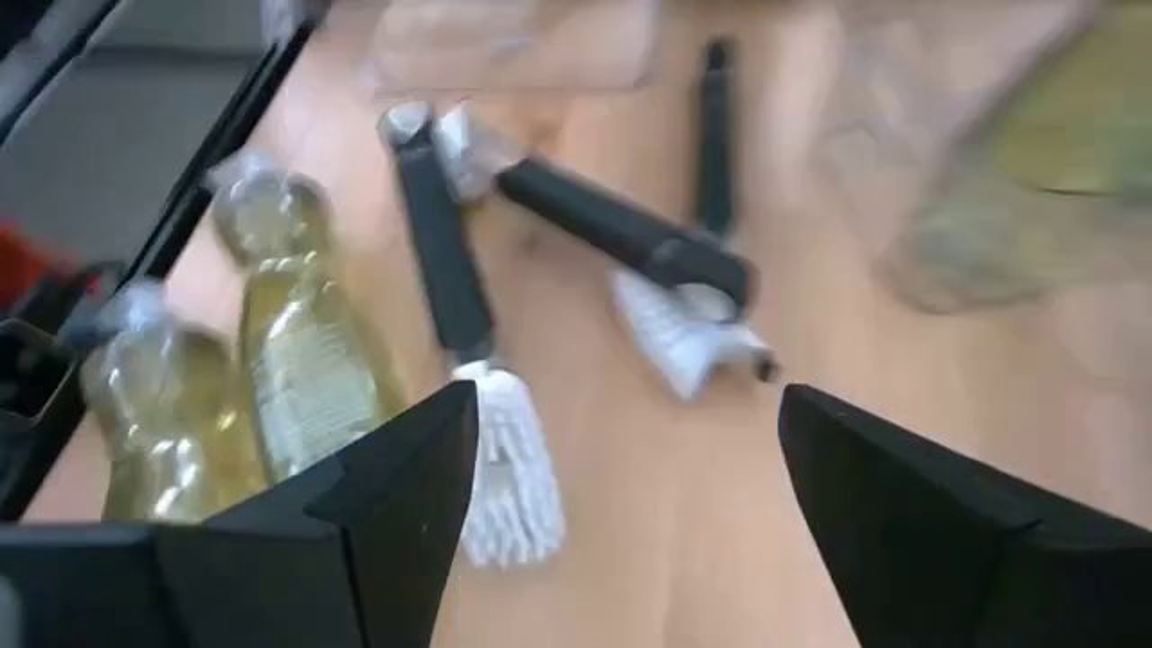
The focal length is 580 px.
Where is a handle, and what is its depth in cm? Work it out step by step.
Location: (657, 249)
Edges: (614, 256), (638, 207)
Size in pixels = √((638 - 614)² + (256 - 207)²) = 55 px
Actual size ≈ 2.8 cm
Distance = focal length × actual size / size in pixels = 580 × 2.8 / 55 = 29.5 cm
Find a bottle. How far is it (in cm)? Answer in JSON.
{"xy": [157, 377], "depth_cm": 28.4}
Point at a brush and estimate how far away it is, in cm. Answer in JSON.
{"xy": [513, 522], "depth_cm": 25.7}
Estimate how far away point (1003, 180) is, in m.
0.271
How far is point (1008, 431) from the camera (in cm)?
28.6
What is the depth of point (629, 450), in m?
0.297
